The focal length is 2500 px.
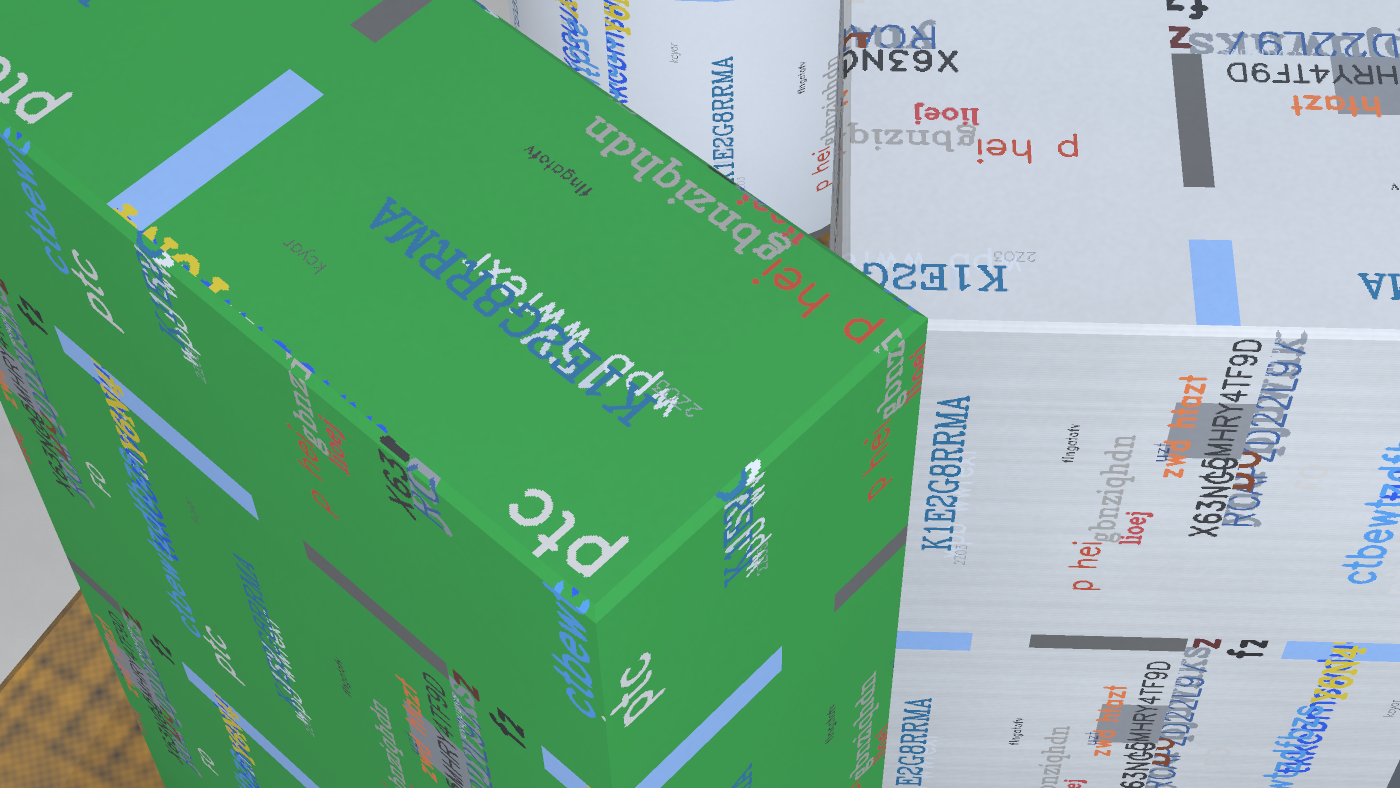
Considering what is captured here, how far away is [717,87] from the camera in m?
0.37

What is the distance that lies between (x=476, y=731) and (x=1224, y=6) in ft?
0.38

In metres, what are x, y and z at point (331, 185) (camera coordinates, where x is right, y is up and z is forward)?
(-0.030, 0.017, 0.203)

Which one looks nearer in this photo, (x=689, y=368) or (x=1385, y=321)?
(x=689, y=368)

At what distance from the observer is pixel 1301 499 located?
0.883 ft

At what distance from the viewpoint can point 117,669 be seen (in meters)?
0.32

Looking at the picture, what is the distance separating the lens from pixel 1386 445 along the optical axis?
26.0 cm

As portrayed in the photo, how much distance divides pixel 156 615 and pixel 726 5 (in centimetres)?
12.8

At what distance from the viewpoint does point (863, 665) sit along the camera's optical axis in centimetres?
23.4

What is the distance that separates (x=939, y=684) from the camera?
0.31m

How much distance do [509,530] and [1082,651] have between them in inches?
5.13

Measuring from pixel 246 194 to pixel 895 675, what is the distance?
0.422 feet

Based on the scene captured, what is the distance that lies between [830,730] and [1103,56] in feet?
0.26

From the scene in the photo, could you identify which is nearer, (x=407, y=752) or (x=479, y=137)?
(x=479, y=137)

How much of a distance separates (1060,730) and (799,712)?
95mm

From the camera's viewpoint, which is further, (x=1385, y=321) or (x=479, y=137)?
(x=1385, y=321)

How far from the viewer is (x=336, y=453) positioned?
0.20m

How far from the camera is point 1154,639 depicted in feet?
0.97

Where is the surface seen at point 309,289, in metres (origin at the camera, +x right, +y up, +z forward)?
(-0.031, 0.008, 0.197)

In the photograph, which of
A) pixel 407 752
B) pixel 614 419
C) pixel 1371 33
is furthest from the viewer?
pixel 1371 33

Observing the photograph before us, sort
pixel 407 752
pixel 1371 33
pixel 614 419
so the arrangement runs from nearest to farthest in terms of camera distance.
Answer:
pixel 614 419 < pixel 407 752 < pixel 1371 33

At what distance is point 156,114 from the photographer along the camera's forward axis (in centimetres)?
20.8

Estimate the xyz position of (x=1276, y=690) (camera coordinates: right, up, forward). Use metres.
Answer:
(0.070, -0.036, 0.304)
